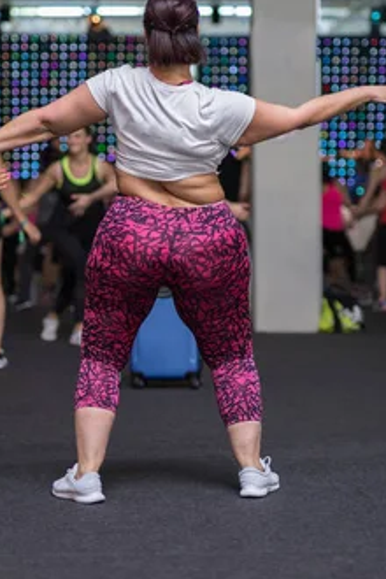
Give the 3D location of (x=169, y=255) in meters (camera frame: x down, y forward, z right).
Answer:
(-0.12, 5.16, -0.08)

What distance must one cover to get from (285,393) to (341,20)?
65.7 feet

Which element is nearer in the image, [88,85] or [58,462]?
[88,85]

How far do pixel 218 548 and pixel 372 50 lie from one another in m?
13.2

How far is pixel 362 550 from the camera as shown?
181 inches

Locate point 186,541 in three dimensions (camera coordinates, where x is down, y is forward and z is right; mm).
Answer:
(788, 4710, -19)

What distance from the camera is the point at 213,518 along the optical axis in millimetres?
5050

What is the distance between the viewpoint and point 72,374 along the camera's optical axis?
8.93m

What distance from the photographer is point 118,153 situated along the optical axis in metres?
5.31

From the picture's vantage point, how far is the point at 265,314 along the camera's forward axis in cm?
1132

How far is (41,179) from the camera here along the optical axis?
10.2 meters

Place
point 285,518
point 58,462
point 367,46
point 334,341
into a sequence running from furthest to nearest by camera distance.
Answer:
point 367,46, point 334,341, point 58,462, point 285,518

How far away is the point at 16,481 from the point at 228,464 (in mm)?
910

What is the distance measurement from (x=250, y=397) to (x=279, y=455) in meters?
0.95

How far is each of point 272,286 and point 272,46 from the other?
5.94ft

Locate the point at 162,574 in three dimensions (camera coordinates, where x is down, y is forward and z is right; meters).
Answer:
(0.81, 4.30, -0.09)

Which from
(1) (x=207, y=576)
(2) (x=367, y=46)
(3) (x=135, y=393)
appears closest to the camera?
(1) (x=207, y=576)

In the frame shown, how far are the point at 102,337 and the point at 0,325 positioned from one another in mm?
4110

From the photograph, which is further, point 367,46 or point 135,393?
point 367,46

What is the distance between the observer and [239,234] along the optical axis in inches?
208

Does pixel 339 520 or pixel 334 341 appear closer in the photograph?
pixel 339 520

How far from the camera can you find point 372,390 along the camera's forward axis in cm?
833

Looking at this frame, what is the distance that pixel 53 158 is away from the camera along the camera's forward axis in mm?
14367
